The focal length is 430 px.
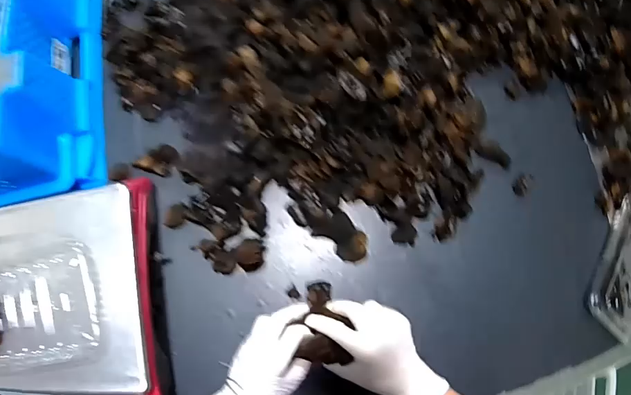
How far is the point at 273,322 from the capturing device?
1.421 ft

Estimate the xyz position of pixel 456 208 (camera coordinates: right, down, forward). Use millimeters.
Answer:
(173, 13, 495)

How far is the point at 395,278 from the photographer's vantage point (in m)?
0.493

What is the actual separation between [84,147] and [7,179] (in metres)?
0.116

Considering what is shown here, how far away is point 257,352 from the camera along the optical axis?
420 mm

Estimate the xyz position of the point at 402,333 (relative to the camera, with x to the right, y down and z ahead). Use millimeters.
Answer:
(96, 138, 423)

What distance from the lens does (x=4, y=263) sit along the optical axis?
0.382 meters

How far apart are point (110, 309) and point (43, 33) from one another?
0.397 meters

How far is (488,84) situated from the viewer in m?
0.534

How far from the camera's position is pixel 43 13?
0.463 meters

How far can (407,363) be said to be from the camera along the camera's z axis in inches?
16.04

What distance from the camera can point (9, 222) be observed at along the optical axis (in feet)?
1.274

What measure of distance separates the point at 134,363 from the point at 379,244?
0.990 ft

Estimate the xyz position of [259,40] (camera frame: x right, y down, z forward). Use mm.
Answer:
(-61, -185, 476)

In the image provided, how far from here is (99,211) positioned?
1.303 feet
